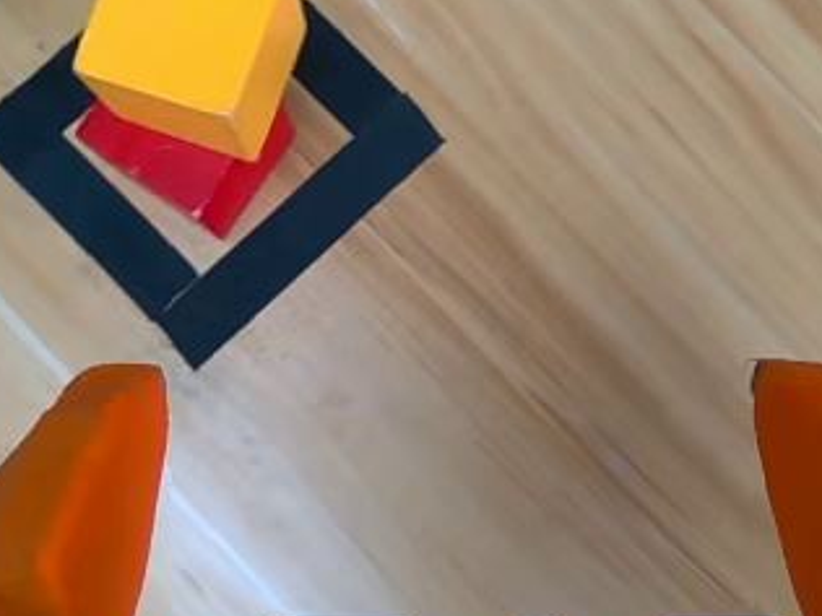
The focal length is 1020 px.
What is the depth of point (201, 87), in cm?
22.8
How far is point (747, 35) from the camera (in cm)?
31.3
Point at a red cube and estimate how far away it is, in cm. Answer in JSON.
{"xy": [172, 167], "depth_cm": 26.8}
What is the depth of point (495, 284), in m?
0.307
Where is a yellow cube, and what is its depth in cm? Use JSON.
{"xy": [188, 19], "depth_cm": 22.9}
